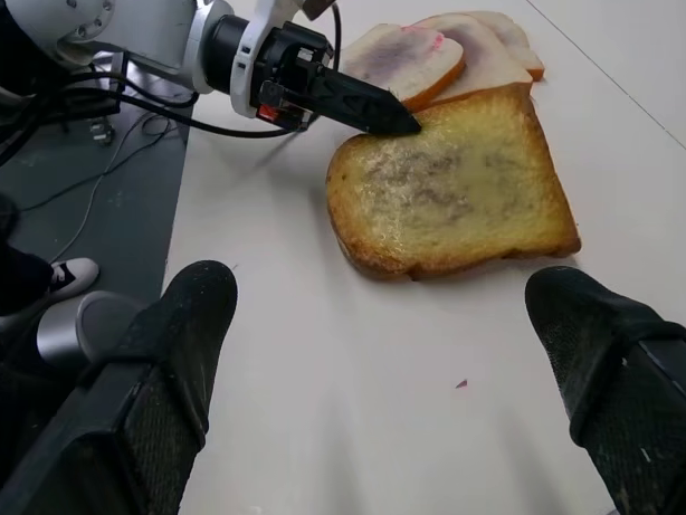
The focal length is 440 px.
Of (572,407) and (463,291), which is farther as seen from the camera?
(463,291)

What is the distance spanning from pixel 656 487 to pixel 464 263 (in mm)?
198

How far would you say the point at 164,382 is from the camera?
66 millimetres

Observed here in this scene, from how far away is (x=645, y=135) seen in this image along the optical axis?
1.165 feet

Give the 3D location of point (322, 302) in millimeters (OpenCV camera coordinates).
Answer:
(-12, 27, 266)

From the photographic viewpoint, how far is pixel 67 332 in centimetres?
34.8

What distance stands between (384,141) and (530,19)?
344mm

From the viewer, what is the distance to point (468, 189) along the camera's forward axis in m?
0.27

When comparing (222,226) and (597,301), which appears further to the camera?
(222,226)

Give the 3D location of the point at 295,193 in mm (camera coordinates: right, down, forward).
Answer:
(-35, -48, 328)

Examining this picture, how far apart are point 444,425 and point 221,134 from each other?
0.954ft

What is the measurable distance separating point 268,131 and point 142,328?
33.2 cm

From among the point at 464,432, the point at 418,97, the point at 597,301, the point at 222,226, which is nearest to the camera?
the point at 597,301

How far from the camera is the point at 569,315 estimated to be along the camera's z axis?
0.277 feet

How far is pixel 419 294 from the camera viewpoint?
0.874 feet

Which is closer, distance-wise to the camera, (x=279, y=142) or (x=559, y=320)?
(x=559, y=320)

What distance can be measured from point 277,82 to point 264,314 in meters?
0.14

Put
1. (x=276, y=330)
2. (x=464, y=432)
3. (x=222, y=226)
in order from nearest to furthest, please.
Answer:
(x=464, y=432) → (x=276, y=330) → (x=222, y=226)

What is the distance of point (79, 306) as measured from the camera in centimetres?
36.7

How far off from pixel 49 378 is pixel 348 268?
0.827 ft

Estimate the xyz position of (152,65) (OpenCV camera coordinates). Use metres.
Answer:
(-0.121, -0.122, 0.274)

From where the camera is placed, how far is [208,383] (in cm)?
8.3

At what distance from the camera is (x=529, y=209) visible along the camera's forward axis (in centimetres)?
26.1
